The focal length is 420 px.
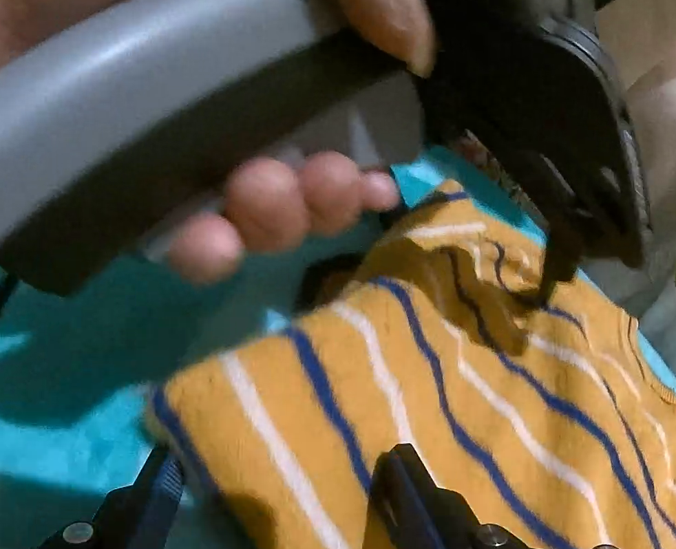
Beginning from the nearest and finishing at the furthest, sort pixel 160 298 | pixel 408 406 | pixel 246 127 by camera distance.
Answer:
1. pixel 246 127
2. pixel 408 406
3. pixel 160 298

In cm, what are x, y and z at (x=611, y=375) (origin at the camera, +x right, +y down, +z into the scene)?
(13.2, 4.2, 16.8)

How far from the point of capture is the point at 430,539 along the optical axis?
0.231 ft

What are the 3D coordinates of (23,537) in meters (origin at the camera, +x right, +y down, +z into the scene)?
(-0.087, 0.071, 0.077)

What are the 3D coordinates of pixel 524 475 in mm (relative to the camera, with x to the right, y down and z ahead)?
(66, 65, 124)

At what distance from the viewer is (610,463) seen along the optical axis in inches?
4.91

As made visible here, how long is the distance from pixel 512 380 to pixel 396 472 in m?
0.08

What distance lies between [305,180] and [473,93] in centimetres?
5.2

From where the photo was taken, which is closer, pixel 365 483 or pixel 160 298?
pixel 365 483

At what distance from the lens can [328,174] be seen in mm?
81

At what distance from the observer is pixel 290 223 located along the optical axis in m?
0.08

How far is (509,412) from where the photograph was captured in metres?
0.14

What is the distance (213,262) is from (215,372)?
1.75 inches

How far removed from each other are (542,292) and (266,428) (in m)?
0.14

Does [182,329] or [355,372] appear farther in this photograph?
[182,329]

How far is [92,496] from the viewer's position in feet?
0.31

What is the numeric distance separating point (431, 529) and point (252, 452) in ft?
0.15

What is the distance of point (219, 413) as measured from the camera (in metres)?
0.10

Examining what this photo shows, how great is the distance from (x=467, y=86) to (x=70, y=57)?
8.6 cm

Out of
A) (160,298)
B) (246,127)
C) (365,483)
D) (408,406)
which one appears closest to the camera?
(246,127)

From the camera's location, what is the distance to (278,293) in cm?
17.4

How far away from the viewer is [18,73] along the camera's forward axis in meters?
0.04

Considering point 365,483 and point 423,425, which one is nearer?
point 365,483
